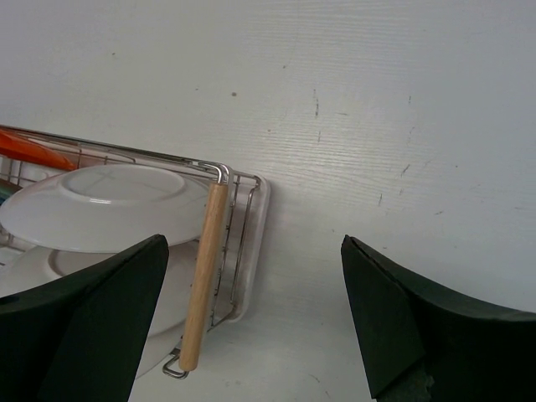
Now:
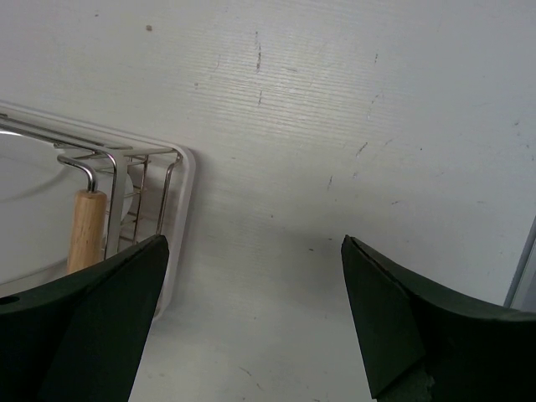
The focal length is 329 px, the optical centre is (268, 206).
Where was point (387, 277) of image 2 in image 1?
on the gripper
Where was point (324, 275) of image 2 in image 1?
hidden
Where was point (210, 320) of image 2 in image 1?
[281, 327]
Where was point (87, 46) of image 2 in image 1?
[188, 110]
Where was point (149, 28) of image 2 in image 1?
[234, 94]
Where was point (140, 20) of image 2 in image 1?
[227, 89]
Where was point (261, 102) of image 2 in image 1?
[320, 140]
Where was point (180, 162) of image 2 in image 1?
[258, 188]
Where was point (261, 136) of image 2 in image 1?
[321, 165]
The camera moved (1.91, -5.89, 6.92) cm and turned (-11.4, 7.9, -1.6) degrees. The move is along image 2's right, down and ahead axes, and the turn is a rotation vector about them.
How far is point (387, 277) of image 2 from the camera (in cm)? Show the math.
In image 1: it moves with the camera, so can't triangulate
Depth ≈ 9.6 cm
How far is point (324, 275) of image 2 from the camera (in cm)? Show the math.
In image 1: hidden, so can't triangulate
Depth ≈ 33.4 cm
